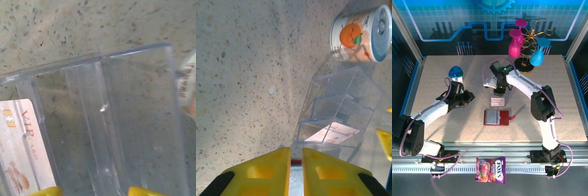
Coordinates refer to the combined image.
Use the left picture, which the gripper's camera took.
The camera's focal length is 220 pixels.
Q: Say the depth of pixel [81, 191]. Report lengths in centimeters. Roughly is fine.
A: roughly 18 centimeters
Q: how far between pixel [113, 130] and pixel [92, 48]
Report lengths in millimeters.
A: roughly 63 millimeters
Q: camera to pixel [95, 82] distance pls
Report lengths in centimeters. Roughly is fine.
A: roughly 17 centimeters
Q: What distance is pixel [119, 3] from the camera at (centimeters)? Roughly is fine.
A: roughly 16 centimeters
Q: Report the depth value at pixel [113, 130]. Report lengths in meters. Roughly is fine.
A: roughly 0.17 meters
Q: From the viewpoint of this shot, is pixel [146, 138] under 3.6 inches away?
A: no
